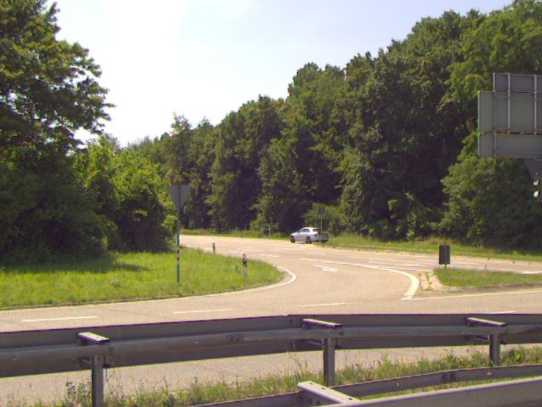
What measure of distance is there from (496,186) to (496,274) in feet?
118

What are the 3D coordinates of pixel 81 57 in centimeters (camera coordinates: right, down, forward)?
(-760, -558, 2875)

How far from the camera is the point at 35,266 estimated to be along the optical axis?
847 inches

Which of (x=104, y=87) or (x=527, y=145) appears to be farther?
(x=104, y=87)

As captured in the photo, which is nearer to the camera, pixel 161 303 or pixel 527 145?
pixel 161 303

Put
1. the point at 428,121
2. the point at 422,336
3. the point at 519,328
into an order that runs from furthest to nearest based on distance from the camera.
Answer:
the point at 428,121 → the point at 519,328 → the point at 422,336

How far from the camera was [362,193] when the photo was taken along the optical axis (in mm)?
70425

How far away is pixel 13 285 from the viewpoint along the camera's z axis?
1767 cm

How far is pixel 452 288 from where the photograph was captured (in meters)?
19.0

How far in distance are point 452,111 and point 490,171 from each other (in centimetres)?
1506

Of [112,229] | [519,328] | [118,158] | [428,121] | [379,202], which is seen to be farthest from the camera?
[379,202]

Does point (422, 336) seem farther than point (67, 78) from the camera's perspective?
No

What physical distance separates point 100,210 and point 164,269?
17.5 ft

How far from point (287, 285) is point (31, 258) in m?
8.22

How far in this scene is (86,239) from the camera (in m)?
27.7

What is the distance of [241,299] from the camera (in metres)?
16.1

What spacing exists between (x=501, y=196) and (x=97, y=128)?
32.9m

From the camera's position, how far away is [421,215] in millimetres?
62807

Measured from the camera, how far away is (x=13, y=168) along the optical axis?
23.3 metres

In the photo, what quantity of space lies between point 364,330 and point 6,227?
18.6m

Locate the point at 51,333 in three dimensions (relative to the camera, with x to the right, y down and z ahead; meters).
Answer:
(-3.15, 1.78, 10.24)

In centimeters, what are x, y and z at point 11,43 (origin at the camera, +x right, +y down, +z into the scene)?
(-921, -542, 2532)

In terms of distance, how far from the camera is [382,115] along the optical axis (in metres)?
67.5
